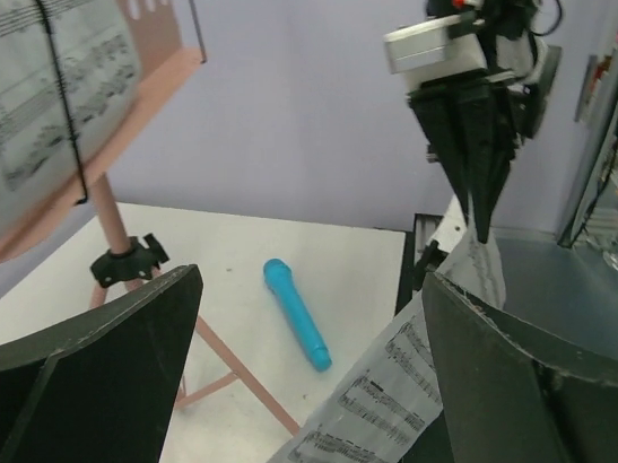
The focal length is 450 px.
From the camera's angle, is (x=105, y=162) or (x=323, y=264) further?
(x=323, y=264)

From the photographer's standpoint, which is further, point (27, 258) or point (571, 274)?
point (27, 258)

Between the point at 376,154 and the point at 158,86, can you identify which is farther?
the point at 376,154

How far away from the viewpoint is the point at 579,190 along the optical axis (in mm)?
802

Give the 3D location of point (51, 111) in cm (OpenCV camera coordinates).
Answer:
(-12.5, -5.9, 21.8)

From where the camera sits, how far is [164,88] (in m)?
0.387

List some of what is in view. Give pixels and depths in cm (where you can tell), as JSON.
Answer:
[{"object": "held sheet", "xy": [383, 403]}, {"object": "blue toy microphone", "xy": [296, 313], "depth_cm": 70.5}]

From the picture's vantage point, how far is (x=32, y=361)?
72 millimetres

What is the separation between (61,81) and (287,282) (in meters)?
0.559

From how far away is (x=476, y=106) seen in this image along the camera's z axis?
0.316 m

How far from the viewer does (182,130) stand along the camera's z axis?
96.3 cm

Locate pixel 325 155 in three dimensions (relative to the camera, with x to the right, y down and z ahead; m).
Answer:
(0.036, -0.159, 0.922)

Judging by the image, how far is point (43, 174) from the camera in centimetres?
20.8

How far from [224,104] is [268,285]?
0.388 meters

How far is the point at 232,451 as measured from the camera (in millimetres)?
559

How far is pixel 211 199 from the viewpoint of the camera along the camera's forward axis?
105.0cm

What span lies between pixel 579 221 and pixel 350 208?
45.4 cm
